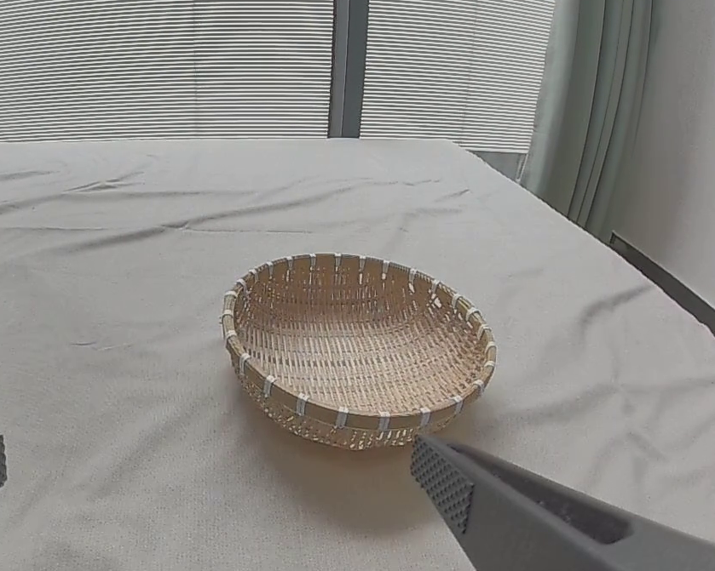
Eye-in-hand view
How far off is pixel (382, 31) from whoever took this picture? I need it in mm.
roughly 1291 mm
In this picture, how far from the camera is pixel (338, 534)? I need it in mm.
roughly 334 mm
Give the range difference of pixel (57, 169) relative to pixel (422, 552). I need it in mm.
roughly 566 mm
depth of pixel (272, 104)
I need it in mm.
roughly 1400 mm
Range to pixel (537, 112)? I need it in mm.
roughly 1514 mm
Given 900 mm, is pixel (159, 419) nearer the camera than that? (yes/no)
yes
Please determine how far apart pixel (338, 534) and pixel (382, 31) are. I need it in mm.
roughly 1374 mm
